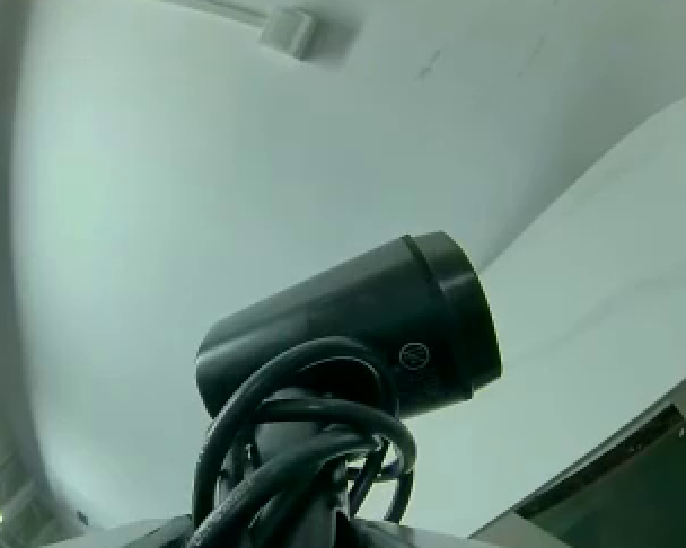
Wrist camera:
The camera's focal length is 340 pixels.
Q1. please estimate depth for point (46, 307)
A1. 1093 mm

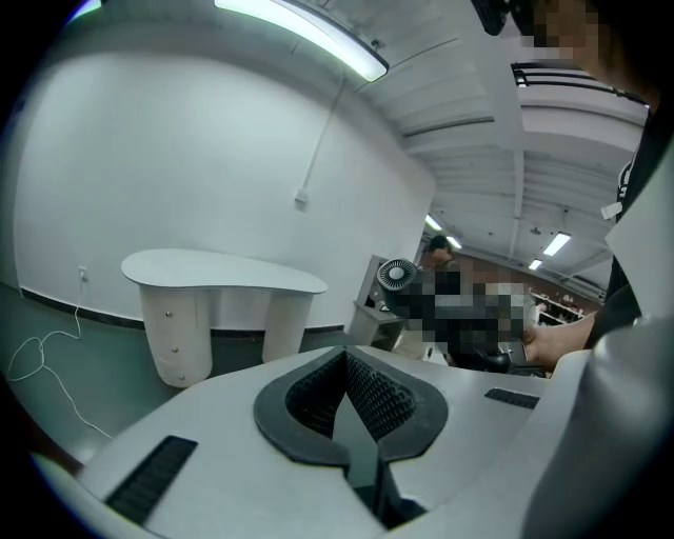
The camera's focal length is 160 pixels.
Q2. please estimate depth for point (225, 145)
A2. 809 mm

